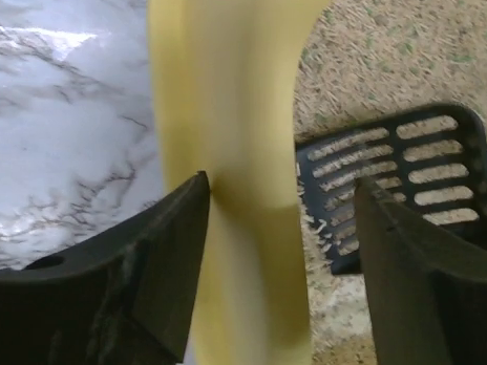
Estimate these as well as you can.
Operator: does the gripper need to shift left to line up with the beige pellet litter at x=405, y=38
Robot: No.
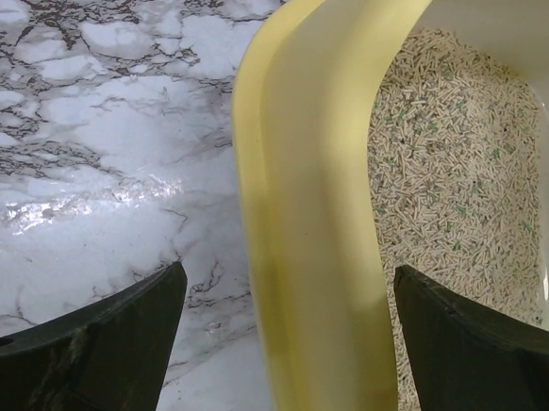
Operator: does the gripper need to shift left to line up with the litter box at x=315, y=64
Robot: No.
